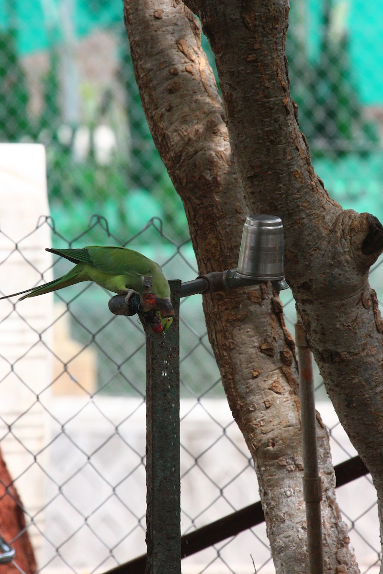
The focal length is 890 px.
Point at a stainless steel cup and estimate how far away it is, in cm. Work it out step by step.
Pixel: (262, 248)
Endpoints: (259, 280), (264, 215)
Size in pixels = √((264 − 259)² + (280 − 215)²) = 65 px
Physical size ≈ 9.7 cm
Distance from the camera = focal length × physical size / size in pixels = 890 × 9.7 / 65 = 132.8 cm
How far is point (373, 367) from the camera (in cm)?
147.8
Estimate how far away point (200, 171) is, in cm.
179.4
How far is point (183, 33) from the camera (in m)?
1.901
